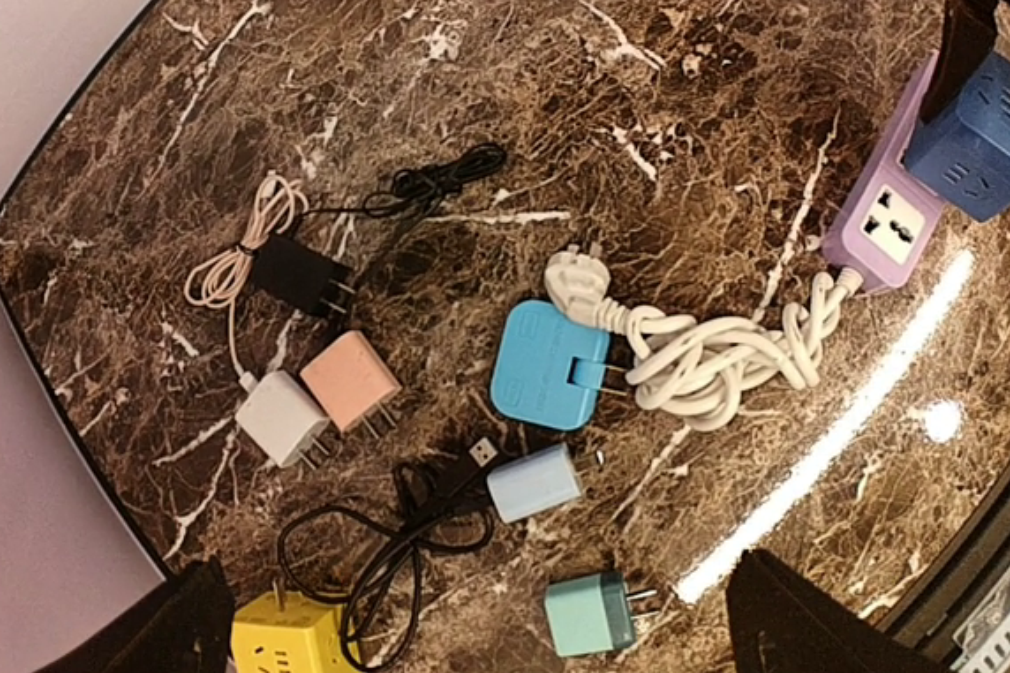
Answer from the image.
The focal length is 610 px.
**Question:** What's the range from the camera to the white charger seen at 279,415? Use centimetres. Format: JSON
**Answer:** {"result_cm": 33.6}

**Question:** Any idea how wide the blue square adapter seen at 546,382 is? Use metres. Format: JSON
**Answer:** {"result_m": 0.058}

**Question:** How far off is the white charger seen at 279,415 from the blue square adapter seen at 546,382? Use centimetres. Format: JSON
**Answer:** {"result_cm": 15.4}

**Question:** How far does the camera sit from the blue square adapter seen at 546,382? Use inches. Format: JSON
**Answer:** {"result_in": 12.5}

